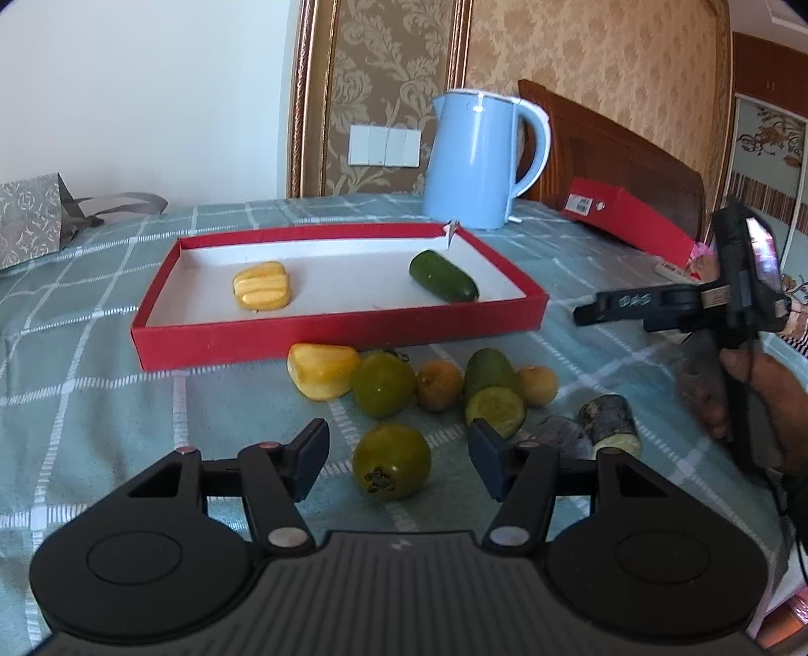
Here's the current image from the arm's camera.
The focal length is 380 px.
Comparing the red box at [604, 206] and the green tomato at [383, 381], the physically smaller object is the green tomato.
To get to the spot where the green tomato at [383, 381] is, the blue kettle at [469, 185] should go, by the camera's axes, 0.122 meters left, 0.264 meters down and 0.367 meters back.
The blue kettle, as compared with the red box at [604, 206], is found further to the left in the image.
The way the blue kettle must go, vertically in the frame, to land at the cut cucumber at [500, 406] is down.
